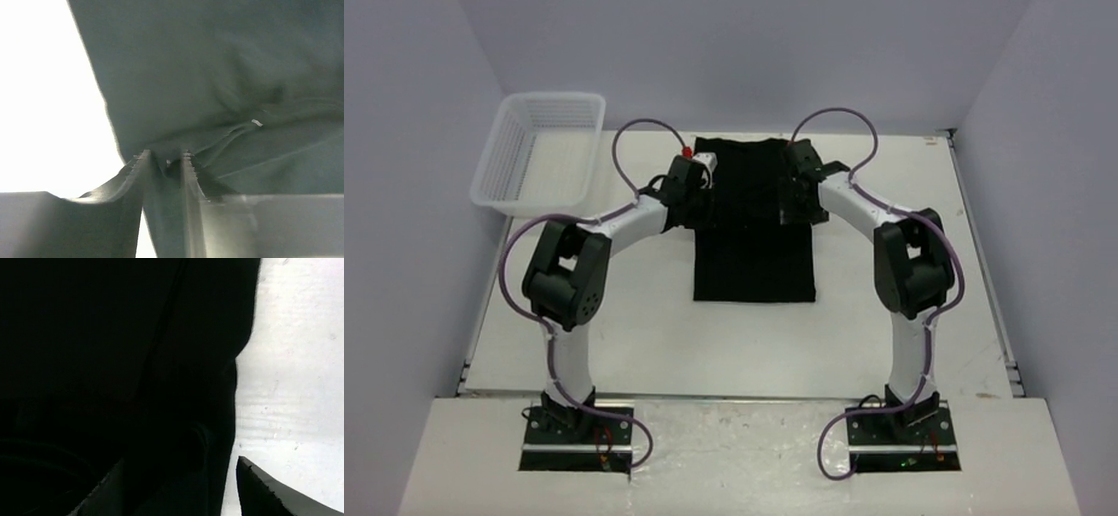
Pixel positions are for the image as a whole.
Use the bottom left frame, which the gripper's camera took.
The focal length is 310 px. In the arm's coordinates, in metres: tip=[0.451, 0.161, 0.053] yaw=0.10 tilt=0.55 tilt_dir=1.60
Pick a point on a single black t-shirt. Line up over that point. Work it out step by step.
Single black t-shirt: pixel (84, 320)
Where the gripper would land: (180, 438)
Offset right in the image ≈ -0.046 m
Offset up in the image ≈ 0.063 m
Image right, in the arm's axes = (cos(yaw), sin(yaw)) = (cos(0.10), sin(0.10)) = (0.995, 0.100)
Image up, in the arm's axes = (-sin(yaw), cos(yaw)) = (-0.100, 0.995)
Move = offset right · image right + offset up · image up = -0.046 · (0.995, 0.100) + 0.063 · (-0.100, 0.995) = (-0.052, 0.058) m
Goal = tip + move = (0.451, 0.161) + (-0.052, 0.058) = (0.399, 0.219) m
Distance to move = √((-0.052)² + 0.058²) = 0.078 m
Lined up to begin with (within 0.02 m)? 0.078 ≥ 0.02, so no
